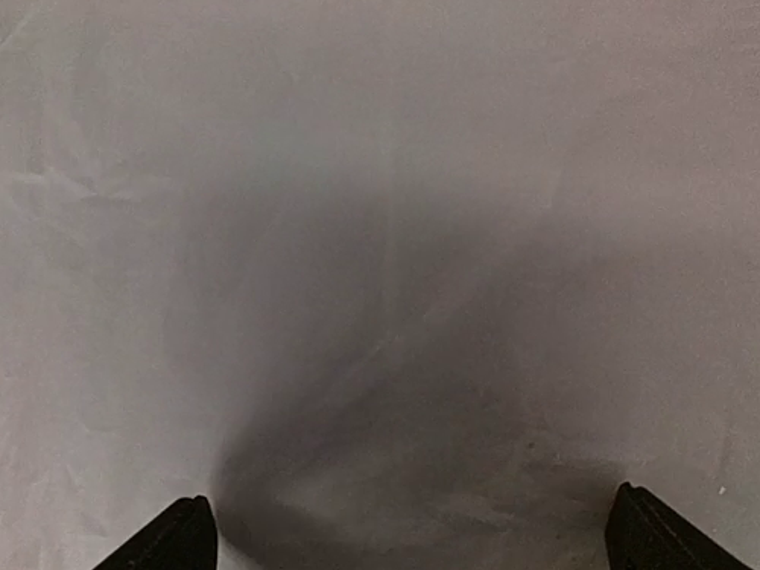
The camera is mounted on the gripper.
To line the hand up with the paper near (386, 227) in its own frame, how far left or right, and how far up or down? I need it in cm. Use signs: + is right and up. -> -0.5, 5.2
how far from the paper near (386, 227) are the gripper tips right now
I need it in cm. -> 6.0
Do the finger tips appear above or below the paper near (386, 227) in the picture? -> below
